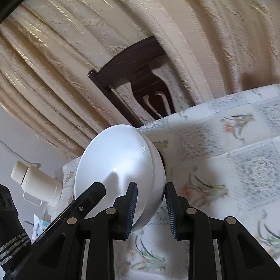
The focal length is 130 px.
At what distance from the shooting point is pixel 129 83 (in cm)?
59.5

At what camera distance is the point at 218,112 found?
0.251m

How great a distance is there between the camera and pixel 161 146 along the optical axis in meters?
0.294

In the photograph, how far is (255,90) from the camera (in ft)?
0.700

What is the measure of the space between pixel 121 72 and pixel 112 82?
0.066 meters

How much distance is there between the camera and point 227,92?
40.8 centimetres

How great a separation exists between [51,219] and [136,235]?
46.4 cm

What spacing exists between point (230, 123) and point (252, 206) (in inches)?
6.55

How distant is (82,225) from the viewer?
6.4 centimetres

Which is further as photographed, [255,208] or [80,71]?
[80,71]

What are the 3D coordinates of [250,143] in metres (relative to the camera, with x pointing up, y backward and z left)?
(0.000, -0.172, -0.189)

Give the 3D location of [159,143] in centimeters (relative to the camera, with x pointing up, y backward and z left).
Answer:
(-0.7, -30.3, -4.5)

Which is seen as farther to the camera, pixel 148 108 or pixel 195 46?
pixel 148 108

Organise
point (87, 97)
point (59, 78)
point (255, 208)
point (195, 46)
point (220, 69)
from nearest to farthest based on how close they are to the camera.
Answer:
point (255, 208) → point (195, 46) → point (220, 69) → point (59, 78) → point (87, 97)

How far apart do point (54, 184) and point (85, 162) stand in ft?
1.481

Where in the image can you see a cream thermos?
[37, 183]

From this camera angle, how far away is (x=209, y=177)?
0.187 m

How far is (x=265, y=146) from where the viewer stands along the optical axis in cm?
14.7
